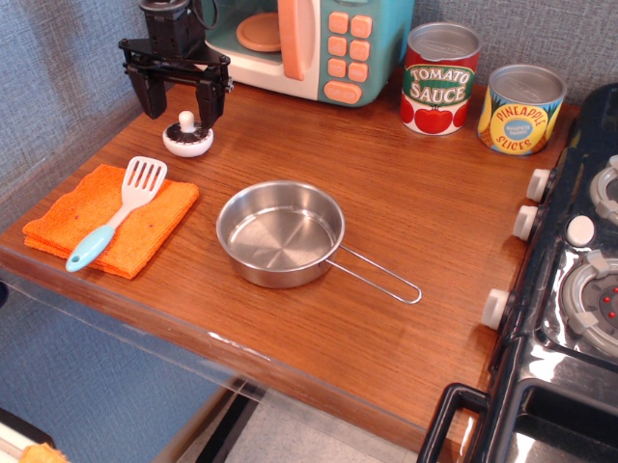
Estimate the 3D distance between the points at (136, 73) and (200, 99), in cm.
6.1
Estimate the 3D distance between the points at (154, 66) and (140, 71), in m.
0.01
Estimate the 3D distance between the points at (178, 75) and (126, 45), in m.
0.05
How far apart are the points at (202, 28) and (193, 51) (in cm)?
2.6
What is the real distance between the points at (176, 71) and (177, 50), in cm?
2.9
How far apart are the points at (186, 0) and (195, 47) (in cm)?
4.6
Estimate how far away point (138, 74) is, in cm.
50.6
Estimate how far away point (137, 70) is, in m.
0.51
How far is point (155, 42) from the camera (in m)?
0.48
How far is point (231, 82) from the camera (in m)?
0.50
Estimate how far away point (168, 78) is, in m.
0.51
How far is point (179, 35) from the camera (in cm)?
47.1
